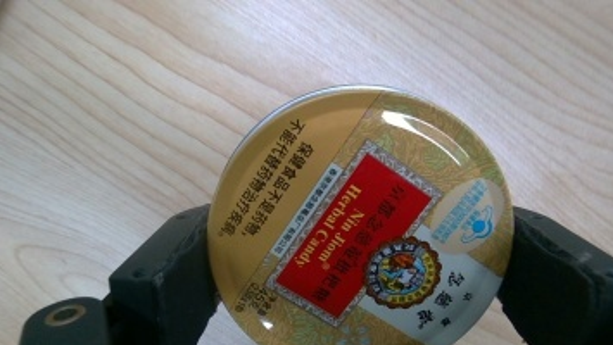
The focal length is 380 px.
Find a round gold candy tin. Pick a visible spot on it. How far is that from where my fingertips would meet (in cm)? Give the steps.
Where the fingertips would meet: at (353, 228), depth ~ 11.2 cm
Round gold candy tin: at (361, 221), depth ~ 8.0 cm
Forward = object depth - fingertip depth = 8.0 - 11.2 = -3.2 cm
Right of the fingertips ~ -0.1 cm
Down from the fingertips ~ -0.3 cm
Total distance = sqrt(forward**2 + right**2 + down**2) = sqrt((-3.2)**2 + (-0.1)**2 + (-0.3)**2) = 3.2 cm
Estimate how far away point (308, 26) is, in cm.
14.7
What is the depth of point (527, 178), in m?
0.157
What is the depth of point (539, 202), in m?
0.159
